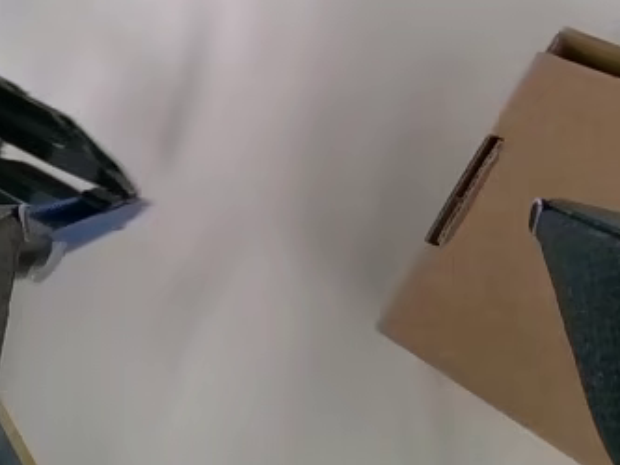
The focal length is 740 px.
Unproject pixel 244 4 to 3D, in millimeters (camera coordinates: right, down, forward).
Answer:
(-29, -101, 318)

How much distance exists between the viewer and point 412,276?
7.58 inches

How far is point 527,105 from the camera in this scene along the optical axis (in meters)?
0.19

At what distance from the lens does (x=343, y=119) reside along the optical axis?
0.28 m

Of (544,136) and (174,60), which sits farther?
(174,60)

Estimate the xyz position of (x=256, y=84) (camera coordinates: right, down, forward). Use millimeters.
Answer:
(-23, -62, 303)

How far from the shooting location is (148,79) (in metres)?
0.33

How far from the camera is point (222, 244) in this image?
28.6 centimetres

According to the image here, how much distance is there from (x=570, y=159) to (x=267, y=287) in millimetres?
125

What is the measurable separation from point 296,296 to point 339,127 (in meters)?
0.07

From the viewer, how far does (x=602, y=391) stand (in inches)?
3.55

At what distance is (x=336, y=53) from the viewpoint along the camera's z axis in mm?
291

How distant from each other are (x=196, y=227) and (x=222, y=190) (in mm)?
18

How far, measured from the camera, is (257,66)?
305mm

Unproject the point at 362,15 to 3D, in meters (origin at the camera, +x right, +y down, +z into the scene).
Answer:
(0.021, -0.087, 0.291)

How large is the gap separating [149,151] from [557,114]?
0.18 m

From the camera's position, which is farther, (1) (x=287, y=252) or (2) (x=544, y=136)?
(1) (x=287, y=252)

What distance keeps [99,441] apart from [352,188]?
137mm

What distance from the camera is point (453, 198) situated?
0.19m

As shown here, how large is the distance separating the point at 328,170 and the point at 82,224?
9.3 centimetres
